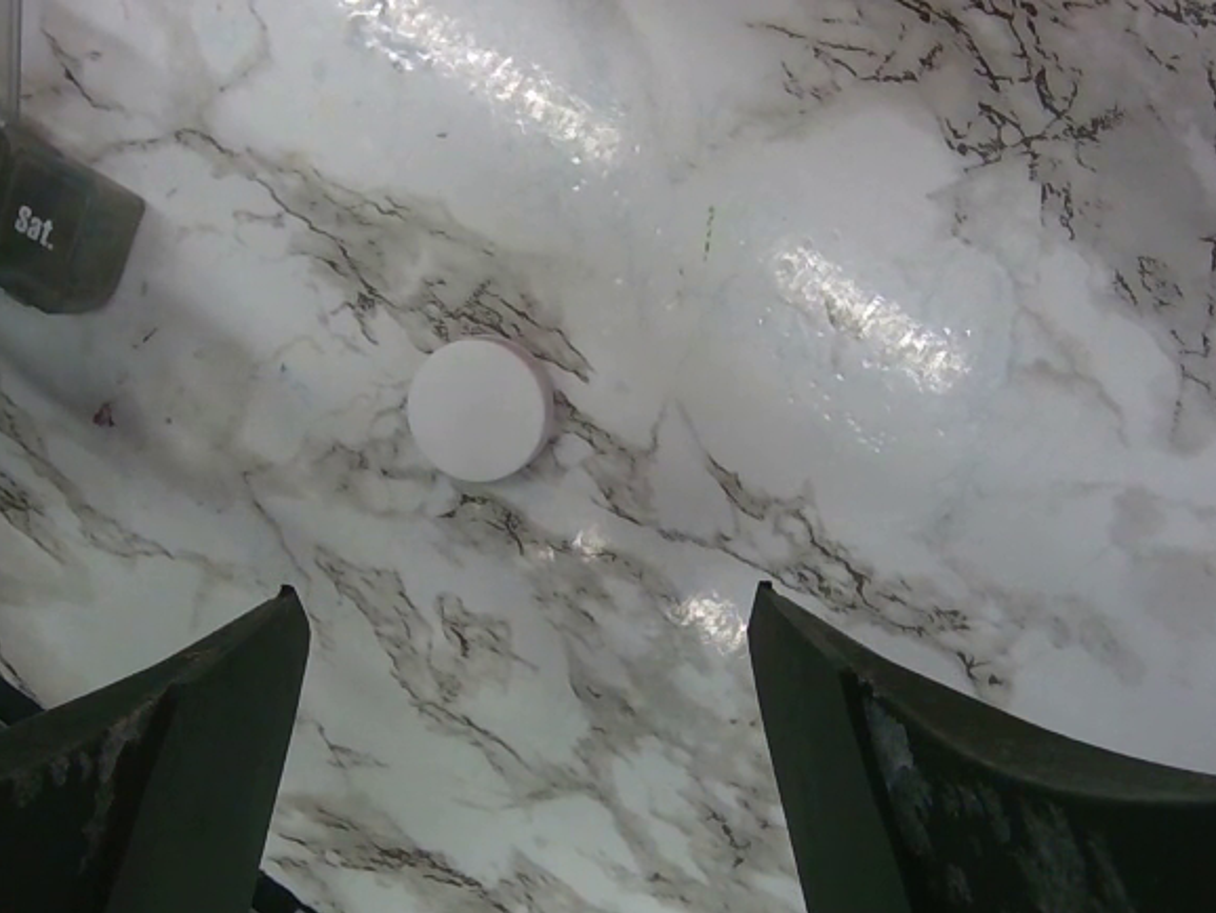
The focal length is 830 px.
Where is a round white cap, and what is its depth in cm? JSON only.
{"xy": [480, 398], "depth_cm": 22.2}
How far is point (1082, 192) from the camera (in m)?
0.195
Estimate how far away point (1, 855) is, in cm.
6.9
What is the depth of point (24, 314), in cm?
25.4
